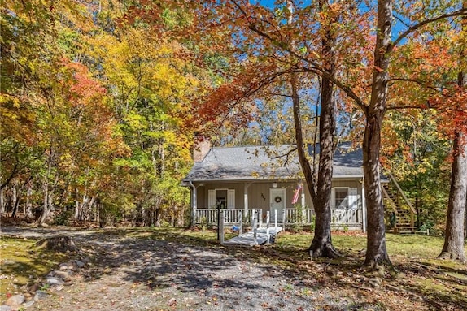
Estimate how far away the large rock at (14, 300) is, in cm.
430.1
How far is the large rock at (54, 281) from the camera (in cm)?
518.0
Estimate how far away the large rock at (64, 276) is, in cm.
546.1
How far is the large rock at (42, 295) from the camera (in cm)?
464.1
